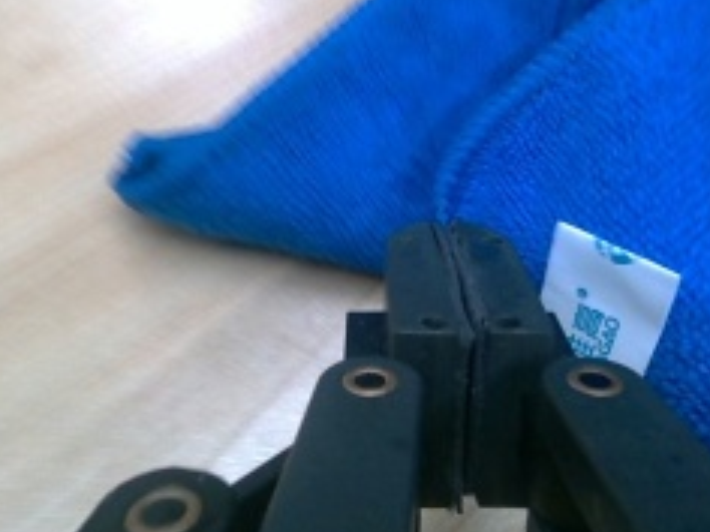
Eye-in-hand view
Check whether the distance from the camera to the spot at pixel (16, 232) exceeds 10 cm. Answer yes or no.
yes
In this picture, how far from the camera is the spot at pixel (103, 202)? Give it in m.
0.142 m
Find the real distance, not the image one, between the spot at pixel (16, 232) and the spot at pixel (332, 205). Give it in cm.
7.4 cm
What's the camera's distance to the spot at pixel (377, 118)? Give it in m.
0.120 m
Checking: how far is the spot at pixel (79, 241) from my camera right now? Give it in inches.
5.4 in
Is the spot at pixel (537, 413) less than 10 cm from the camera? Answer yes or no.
yes
